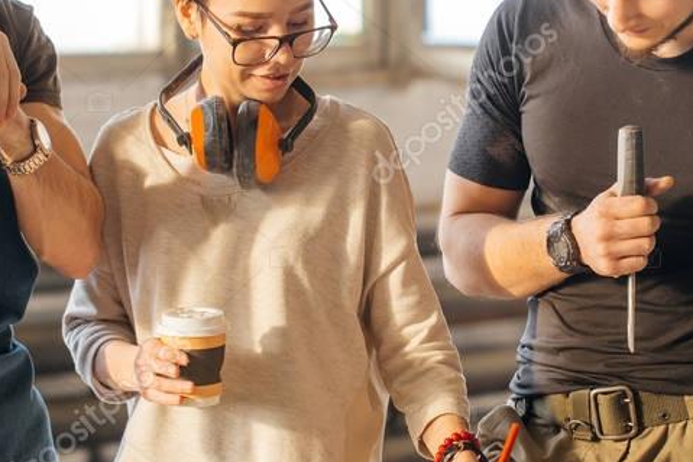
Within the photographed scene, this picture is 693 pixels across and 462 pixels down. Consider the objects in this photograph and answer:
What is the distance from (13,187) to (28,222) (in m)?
0.05

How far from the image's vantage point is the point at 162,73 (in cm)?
518

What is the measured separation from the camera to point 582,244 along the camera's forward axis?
2381 millimetres

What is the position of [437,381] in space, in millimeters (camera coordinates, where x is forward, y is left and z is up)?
(2389, -125, -207)

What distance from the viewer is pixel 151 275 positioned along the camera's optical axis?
2404 mm

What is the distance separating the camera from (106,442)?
4915mm

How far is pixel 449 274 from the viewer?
270 centimetres

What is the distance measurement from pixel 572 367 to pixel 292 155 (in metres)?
0.52

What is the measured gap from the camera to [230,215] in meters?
2.40

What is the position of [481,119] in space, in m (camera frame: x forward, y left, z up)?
(2.65, -0.21, 0.17)

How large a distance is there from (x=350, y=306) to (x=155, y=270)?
275 mm

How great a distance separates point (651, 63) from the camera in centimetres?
251

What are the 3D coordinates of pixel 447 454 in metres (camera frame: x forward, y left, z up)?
(2.33, -0.14, -0.30)

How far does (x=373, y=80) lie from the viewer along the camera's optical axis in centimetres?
566

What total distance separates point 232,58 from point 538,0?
53cm

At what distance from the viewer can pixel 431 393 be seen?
2.38 meters

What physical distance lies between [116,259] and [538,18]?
727 mm

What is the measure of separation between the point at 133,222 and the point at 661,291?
30.0 inches
